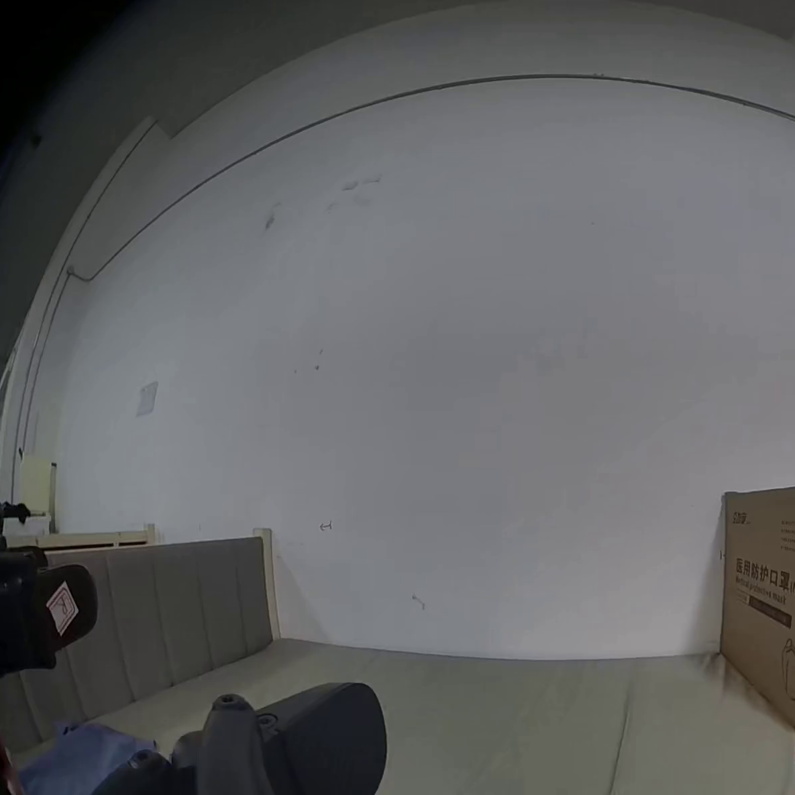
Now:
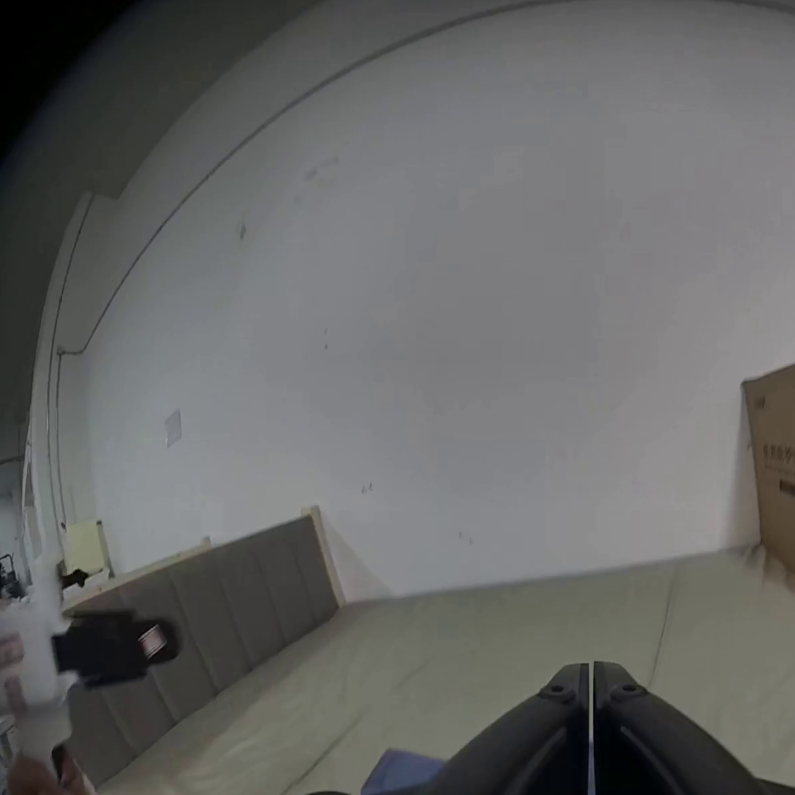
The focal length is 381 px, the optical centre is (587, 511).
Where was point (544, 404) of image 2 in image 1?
[526, 482]
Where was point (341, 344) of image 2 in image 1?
[334, 368]
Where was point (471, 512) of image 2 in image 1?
[430, 576]
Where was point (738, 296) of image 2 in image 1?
[734, 408]
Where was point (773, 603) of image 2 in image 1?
[733, 719]
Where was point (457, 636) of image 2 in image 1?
[397, 707]
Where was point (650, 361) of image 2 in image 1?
[639, 459]
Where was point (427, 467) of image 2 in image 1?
[393, 519]
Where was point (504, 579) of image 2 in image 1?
[451, 651]
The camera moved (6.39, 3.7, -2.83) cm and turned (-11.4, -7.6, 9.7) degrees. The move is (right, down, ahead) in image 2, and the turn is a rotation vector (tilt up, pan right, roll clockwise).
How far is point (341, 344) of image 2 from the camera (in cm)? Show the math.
In image 1: (334, 368)
Lens distortion: too large to triangulate
Depth ~ 108.9 cm
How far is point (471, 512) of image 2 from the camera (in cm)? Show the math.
In image 1: (430, 576)
Lens distortion: too large to triangulate
Depth ~ 118.1 cm
